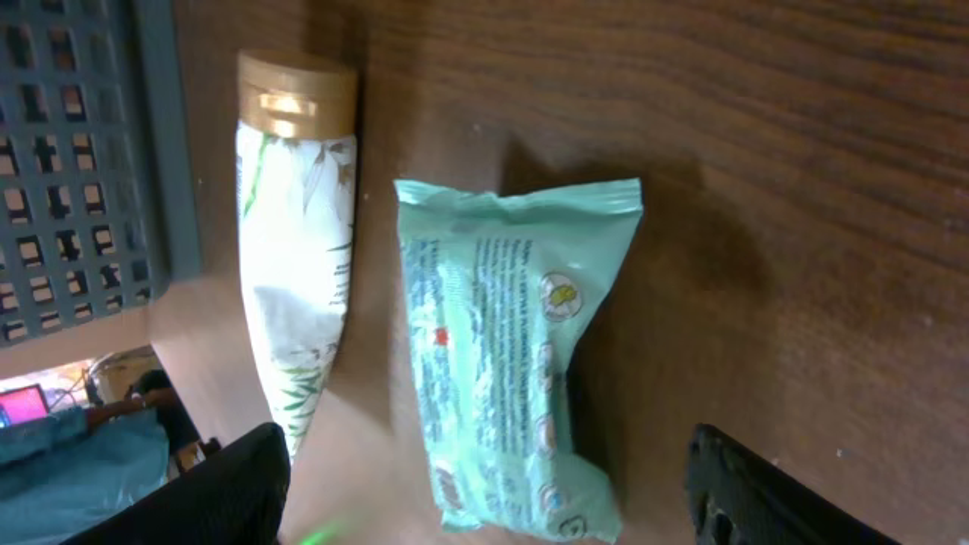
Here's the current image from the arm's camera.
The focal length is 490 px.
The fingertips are 2.7 inches off the table.
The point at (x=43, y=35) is 3.4 inches above the table.
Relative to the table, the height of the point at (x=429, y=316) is 1.5 inches.
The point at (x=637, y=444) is 0.0 inches above the table.
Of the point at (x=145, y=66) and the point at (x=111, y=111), the point at (x=145, y=66) is lower.
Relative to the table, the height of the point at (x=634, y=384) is 0.0 inches.
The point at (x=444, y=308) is 1.5 inches above the table.
